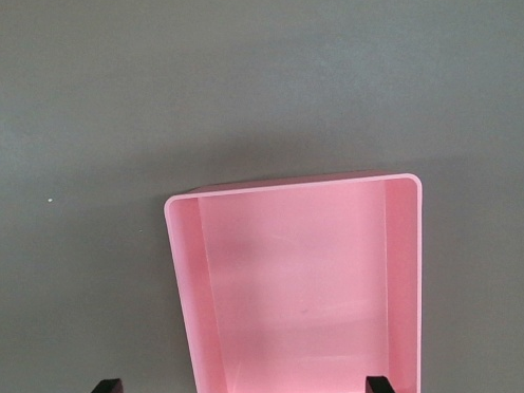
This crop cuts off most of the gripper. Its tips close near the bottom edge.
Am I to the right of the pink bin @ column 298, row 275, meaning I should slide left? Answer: no
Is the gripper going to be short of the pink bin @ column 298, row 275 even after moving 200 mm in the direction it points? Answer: yes
